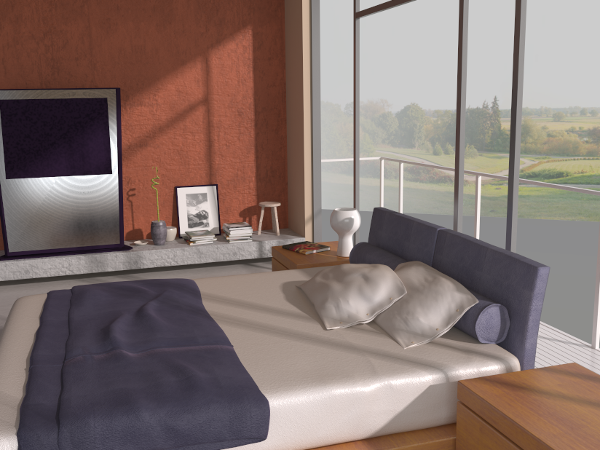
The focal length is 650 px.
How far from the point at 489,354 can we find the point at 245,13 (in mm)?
5027

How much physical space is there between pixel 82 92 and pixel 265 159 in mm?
2078

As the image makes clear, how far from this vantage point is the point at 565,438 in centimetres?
216

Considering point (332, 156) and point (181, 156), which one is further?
point (332, 156)

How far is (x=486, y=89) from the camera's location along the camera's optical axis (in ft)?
72.0

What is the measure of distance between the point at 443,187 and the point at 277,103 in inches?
663

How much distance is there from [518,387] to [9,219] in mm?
4973

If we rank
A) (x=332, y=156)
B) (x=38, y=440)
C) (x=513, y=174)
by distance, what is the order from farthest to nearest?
(x=332, y=156), (x=513, y=174), (x=38, y=440)

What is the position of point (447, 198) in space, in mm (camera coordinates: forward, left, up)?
(23058, -5203, 943)

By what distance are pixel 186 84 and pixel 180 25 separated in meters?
0.59

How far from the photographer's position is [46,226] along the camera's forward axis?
6.05 meters

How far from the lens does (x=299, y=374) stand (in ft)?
8.72

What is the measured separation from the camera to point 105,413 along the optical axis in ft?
7.48

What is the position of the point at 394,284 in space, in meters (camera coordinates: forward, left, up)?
(3.31, -0.48, -0.30)

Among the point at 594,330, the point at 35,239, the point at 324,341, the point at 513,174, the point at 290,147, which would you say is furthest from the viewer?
the point at 290,147

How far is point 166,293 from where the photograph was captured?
3693 mm

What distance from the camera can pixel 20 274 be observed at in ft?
19.5

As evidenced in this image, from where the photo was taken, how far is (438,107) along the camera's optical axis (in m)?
22.6

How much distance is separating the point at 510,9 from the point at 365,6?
16.1ft

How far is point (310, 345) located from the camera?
2974 millimetres

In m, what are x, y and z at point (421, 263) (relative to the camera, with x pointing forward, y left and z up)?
(3.55, -0.66, -0.21)

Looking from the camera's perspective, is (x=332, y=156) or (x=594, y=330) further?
(x=332, y=156)

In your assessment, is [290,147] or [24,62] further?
[290,147]
